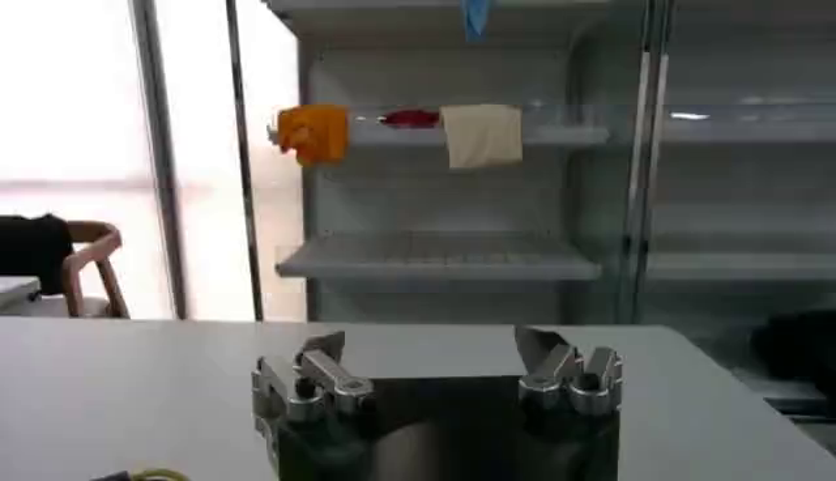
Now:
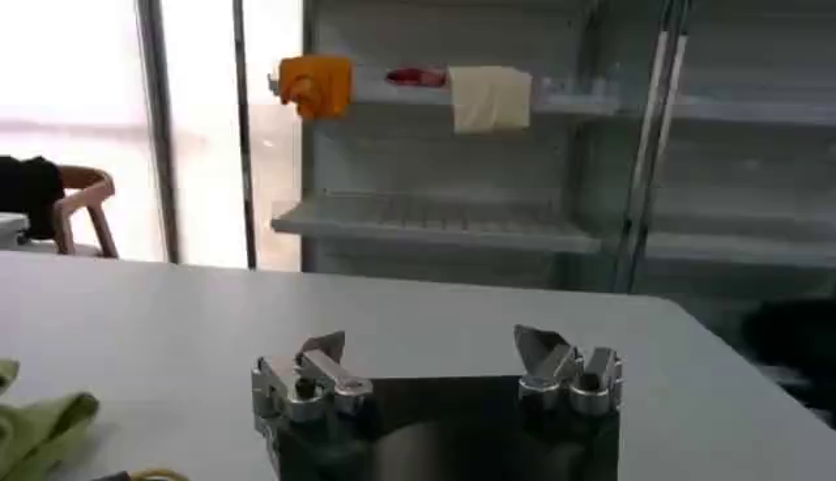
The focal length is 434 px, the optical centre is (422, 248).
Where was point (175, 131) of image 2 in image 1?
[179, 180]
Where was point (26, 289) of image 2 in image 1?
[39, 353]
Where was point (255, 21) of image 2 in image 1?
[253, 74]
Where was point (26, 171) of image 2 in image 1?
[36, 230]
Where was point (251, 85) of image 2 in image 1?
[251, 134]
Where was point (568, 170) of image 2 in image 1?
[565, 198]
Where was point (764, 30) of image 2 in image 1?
[742, 54]
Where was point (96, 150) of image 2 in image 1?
[102, 204]
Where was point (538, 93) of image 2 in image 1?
[529, 127]
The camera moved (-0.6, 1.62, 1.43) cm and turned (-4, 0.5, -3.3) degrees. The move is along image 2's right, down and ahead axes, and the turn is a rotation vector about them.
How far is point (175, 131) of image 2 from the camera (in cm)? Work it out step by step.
Match in image 1: (179, 180)
Lens distortion: small
Without the rotation = (179, 180) rotated by (4, -0.5, 3.3) degrees = (176, 134)
Disparity in y = 134 − 131 = 3 px, too small to triangulate
Estimated depth ≈ 177.1 cm
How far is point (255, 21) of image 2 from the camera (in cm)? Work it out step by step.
Match in image 1: (253, 74)
Lens distortion: small
Without the rotation = (253, 74) rotated by (4, -0.5, 3.3) degrees = (255, 27)
Disparity in y = 27 − 21 = 6 px, too small to triangulate
Estimated depth ≈ 159.9 cm
